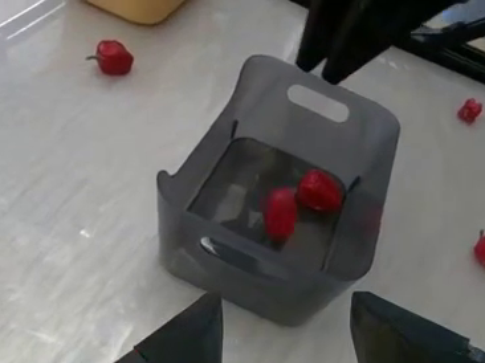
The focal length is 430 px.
| left or right from the gripper to the red berry near 318,190 | right |
| up-down alignment to the grey basket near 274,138, tool frame (m; positive means up) | +0.01 |
| measured depth of the red berry near 318,190 (m) | 0.36 |
| the grey basket z distance from camera (m) | 0.41 |
